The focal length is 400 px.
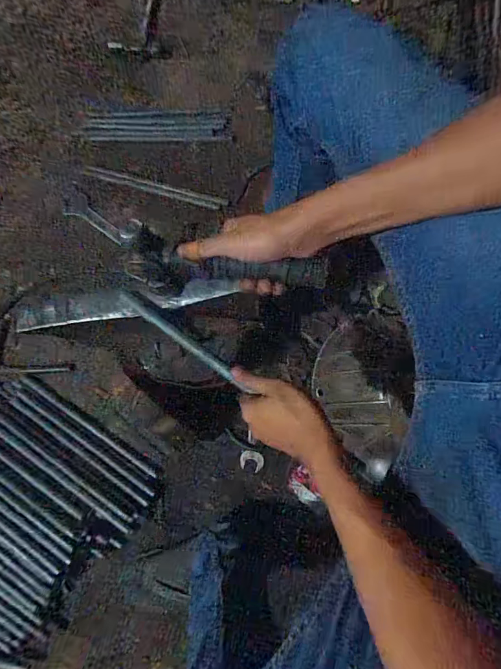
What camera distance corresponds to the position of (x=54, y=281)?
47.4 cm

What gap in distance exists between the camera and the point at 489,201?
33.4 centimetres

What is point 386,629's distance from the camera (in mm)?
262

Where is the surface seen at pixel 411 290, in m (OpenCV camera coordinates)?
(0.162, -0.044, 0.406)

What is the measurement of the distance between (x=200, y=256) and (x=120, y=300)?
0.147m

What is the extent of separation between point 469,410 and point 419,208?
0.179 m

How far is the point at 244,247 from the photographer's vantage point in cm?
38.5

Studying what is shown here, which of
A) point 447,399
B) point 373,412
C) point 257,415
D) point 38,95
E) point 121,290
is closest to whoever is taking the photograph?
point 38,95

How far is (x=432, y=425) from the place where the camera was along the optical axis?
14.07 inches

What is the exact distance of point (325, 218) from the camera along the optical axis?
366 millimetres

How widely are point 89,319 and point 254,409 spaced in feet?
0.785

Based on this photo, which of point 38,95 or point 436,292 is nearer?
point 38,95

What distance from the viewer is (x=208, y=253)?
15.50 inches

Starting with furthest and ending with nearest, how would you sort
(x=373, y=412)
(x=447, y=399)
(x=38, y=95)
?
1. (x=373, y=412)
2. (x=447, y=399)
3. (x=38, y=95)

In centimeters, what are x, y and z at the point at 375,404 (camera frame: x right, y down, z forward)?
(21.2, 11.9, 68.8)

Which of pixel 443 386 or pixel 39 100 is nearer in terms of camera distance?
pixel 39 100

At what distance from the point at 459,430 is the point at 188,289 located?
323 millimetres

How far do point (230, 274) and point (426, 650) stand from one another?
1.086 ft

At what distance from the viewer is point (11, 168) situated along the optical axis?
0.367 meters

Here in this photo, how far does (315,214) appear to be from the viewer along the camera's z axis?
36.7 centimetres

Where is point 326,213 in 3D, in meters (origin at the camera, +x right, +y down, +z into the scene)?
(0.069, -0.109, 0.364)

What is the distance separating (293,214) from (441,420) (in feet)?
0.743
